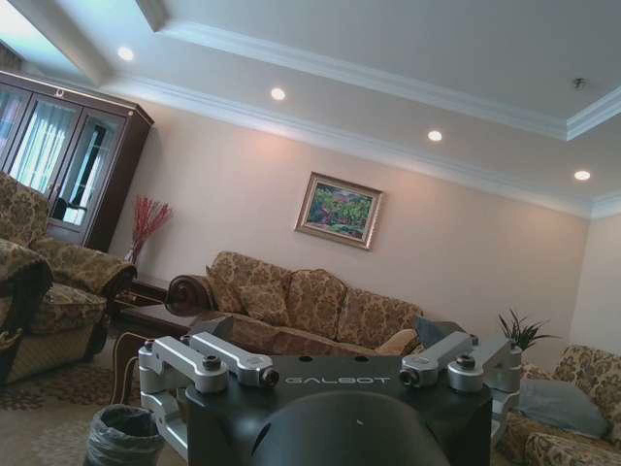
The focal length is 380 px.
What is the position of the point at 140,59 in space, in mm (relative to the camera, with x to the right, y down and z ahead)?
(-1610, -1712, 3661)

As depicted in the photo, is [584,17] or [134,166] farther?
[134,166]

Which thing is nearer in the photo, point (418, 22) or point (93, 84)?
point (418, 22)

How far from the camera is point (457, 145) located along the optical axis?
3.60 metres

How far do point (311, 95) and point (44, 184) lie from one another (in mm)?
2662

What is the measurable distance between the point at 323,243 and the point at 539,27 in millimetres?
2435

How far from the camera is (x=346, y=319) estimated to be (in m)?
3.45

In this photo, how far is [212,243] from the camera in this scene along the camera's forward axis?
3.88 metres

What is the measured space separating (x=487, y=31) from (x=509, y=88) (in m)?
0.64

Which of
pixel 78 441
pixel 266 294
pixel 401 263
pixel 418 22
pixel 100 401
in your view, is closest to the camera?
pixel 78 441

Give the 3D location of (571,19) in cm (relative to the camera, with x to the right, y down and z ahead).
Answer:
(146.6, -118.7, 206.9)

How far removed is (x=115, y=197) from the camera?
12.200 feet

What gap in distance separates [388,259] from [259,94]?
6.837 feet

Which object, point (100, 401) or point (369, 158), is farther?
point (369, 158)

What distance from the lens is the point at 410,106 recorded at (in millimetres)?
3159

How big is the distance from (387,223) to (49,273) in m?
3.00

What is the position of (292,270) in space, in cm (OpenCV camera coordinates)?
(-13.3, 35.3, 384.8)

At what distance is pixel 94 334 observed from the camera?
2.32m

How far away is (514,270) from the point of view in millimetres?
3844

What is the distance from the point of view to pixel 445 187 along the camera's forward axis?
12.987 feet

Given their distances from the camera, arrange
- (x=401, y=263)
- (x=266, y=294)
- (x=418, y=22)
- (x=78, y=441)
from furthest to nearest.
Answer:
1. (x=401, y=263)
2. (x=266, y=294)
3. (x=418, y=22)
4. (x=78, y=441)

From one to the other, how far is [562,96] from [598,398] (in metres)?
2.03

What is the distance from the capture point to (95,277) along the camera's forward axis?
2295mm
